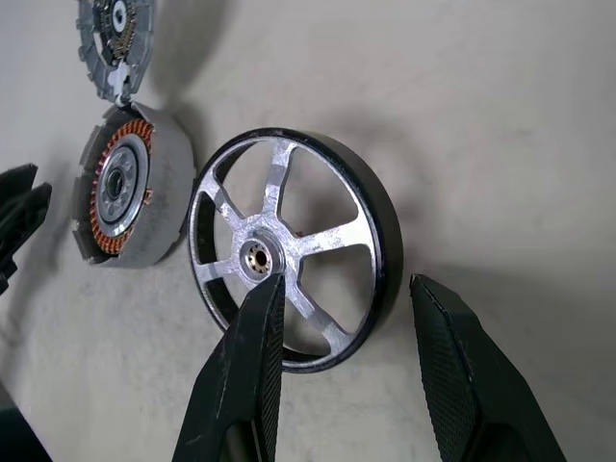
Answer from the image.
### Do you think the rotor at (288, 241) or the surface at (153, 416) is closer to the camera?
Looks like the rotor at (288, 241).

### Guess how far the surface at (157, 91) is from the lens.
Close to 23.9 cm.

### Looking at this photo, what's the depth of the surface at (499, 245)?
About 10.4 cm.

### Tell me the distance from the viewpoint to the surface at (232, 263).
Roughly 13.3 cm.

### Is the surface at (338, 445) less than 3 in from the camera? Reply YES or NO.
NO

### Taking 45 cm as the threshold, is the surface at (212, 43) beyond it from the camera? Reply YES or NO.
NO

